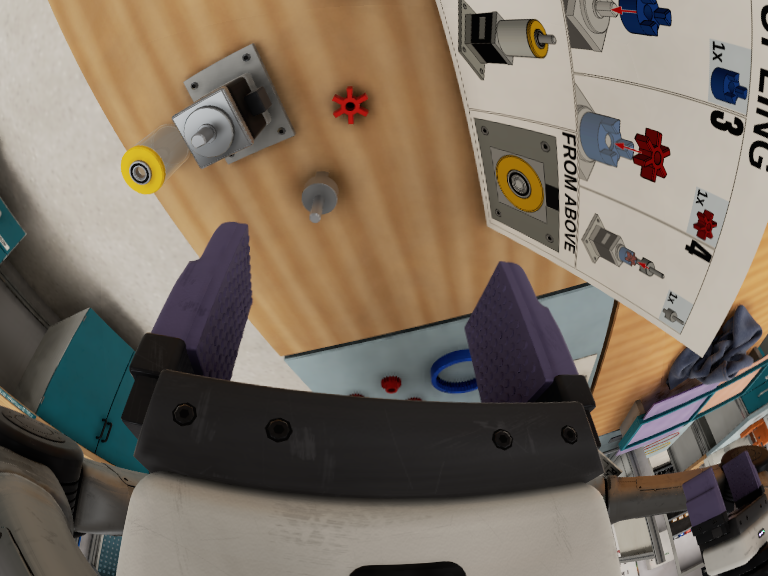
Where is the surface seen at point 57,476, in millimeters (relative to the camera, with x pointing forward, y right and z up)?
(155, -232, -134)

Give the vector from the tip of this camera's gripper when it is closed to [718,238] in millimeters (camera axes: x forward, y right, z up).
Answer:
(41, 238, 32)

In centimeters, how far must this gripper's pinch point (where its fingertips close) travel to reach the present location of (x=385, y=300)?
40.8

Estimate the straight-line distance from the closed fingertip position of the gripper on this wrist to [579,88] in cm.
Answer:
22.4

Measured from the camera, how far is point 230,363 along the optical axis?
0.108m

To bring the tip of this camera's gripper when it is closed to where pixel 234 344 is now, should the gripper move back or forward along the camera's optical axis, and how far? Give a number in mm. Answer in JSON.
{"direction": "back", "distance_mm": 21}

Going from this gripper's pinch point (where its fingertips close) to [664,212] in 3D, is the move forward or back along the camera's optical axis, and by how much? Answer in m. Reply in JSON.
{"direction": "forward", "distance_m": 0.076}

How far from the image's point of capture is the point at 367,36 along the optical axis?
11.45 inches

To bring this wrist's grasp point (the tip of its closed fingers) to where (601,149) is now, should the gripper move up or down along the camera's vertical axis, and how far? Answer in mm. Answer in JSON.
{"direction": "up", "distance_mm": 105}

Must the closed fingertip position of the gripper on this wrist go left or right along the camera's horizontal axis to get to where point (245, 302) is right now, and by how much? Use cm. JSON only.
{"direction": "left", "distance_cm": 4.4}

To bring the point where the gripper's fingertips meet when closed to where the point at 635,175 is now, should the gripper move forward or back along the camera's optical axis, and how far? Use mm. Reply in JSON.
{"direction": "forward", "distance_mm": 83}

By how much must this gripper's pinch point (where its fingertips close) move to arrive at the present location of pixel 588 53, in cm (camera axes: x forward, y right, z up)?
(5.3, 14.7, 16.0)

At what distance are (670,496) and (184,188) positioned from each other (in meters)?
0.856

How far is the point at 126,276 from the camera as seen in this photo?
1.505 metres

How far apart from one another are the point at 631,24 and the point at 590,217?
0.175 meters

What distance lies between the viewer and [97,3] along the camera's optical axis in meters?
0.214

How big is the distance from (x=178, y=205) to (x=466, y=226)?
377 mm

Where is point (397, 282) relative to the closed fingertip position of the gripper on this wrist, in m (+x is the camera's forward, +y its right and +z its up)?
(0.383, 0.025, 0.006)

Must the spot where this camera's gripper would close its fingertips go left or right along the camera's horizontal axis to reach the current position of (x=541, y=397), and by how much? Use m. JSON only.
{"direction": "right", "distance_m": 0.050}

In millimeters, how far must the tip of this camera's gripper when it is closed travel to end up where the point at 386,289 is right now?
392
